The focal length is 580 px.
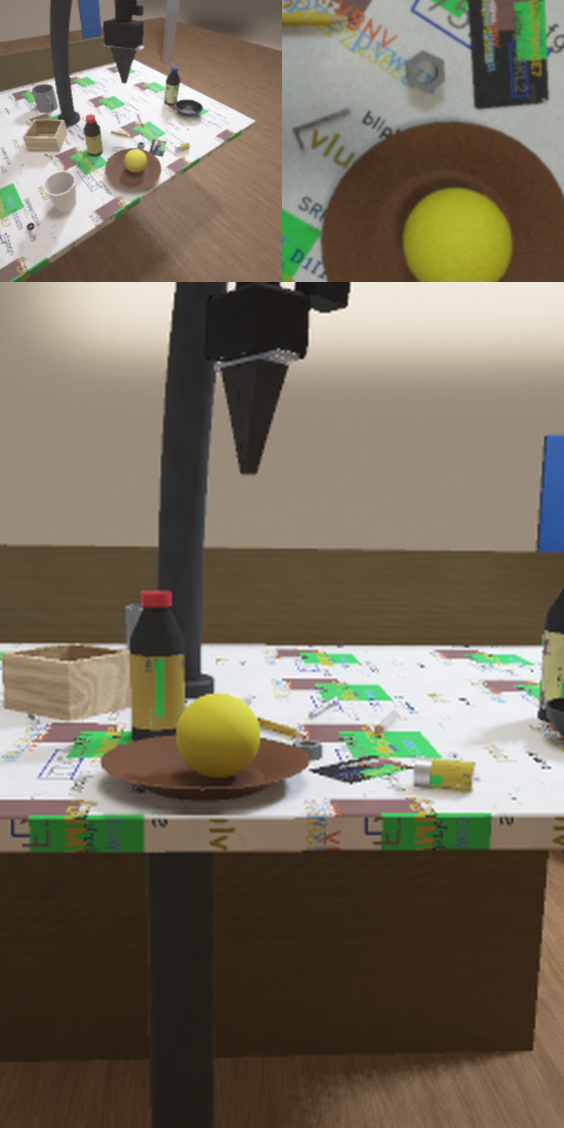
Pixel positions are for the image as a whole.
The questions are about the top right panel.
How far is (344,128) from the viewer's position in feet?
1.373

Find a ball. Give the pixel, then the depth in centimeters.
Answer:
(457, 242), 36.6 centimeters

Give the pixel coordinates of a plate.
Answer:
(425, 169)

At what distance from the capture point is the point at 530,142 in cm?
43.5

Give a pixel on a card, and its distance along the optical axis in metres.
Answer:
(509, 44), 0.418 metres

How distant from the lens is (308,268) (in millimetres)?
438

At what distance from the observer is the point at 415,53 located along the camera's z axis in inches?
16.26

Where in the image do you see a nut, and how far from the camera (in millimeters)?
(434, 80), 405 millimeters

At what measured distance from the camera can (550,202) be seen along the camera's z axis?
42.8 cm

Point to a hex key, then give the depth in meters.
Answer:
[315,122], 0.412 meters

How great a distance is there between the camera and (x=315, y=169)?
42.3cm

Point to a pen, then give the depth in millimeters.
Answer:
(283, 19), 389 millimeters

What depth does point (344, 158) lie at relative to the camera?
423 mm
